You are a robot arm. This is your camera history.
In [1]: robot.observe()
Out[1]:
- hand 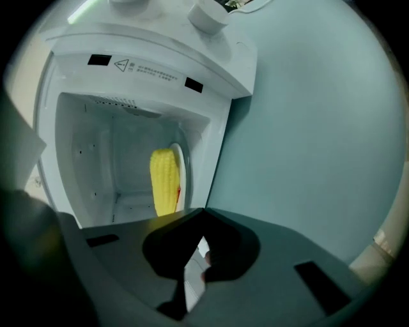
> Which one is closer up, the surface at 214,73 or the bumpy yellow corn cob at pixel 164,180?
surface at 214,73
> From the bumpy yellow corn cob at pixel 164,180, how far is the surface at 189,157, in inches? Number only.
2.2
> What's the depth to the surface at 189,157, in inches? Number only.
6.5
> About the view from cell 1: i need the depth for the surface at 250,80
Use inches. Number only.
3.8
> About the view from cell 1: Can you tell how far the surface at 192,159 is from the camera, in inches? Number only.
6.3
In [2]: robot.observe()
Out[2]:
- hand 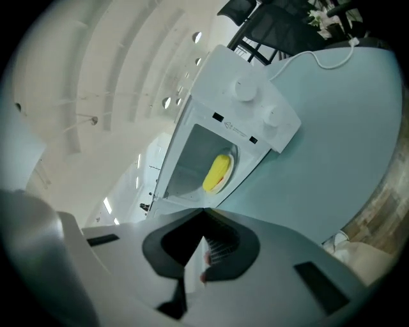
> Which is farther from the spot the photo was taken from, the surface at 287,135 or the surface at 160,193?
surface at 160,193
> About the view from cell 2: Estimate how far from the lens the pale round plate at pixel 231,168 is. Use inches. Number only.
11.3
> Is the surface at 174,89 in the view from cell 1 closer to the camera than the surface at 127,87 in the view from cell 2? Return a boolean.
True
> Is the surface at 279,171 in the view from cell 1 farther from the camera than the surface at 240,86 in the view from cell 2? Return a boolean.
False
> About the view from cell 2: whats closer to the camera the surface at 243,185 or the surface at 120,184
surface at 243,185
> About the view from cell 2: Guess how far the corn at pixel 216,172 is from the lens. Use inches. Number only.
12.2
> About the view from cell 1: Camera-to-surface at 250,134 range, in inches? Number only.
5.0
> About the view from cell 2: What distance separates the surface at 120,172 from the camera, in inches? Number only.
96.3
